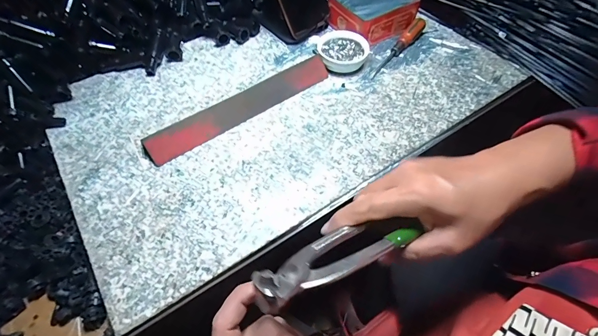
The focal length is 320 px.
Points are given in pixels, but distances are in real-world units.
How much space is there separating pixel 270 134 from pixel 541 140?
27.8 cm

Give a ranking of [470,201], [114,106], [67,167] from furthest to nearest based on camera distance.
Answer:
[114,106]
[67,167]
[470,201]

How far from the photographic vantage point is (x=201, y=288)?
0.304 meters

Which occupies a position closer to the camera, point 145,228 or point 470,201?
point 470,201

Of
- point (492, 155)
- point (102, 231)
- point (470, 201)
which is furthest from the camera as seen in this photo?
point (102, 231)

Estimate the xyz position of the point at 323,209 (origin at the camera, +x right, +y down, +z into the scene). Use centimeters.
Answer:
(2.6, 4.5, 35.1)

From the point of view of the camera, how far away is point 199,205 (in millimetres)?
351

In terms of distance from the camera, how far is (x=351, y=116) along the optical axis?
42.8 centimetres

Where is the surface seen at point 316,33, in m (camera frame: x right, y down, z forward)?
(0.028, -0.223, 0.533)

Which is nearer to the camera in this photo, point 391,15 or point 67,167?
point 67,167

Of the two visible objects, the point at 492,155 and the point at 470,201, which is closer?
the point at 470,201

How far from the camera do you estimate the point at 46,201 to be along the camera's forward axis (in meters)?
0.367

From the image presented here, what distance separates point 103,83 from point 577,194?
0.567m

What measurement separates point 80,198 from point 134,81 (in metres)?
0.190

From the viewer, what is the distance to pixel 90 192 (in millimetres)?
359

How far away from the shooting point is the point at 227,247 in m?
0.324

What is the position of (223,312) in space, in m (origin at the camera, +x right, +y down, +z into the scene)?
(-0.050, 0.097, 0.216)

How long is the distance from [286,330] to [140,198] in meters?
0.221

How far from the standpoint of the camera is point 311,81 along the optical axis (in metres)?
0.469

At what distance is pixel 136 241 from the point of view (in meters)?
0.328

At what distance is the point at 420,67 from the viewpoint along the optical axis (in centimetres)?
48.3

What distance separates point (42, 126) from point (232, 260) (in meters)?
0.305

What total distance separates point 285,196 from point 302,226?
1.58 inches
